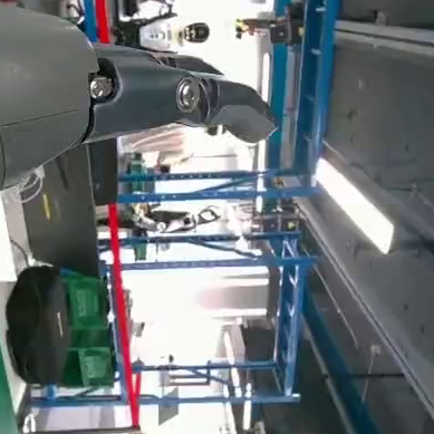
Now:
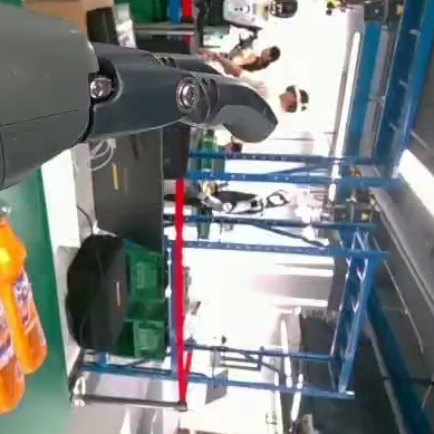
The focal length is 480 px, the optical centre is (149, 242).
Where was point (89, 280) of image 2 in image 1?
[29, 313]
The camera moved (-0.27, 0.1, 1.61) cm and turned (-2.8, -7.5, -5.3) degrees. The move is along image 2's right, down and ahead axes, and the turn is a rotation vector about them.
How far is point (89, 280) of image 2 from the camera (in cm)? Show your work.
Same point in image 1: (29, 313)
Lens distortion: small
Corrected for the turn = (29, 313) rotated by (2.8, 7.5, 5.3) degrees = (90, 280)
Disparity in x = 90 − 89 = 1 px, too small to triangulate
Depth ≈ 111.1 cm
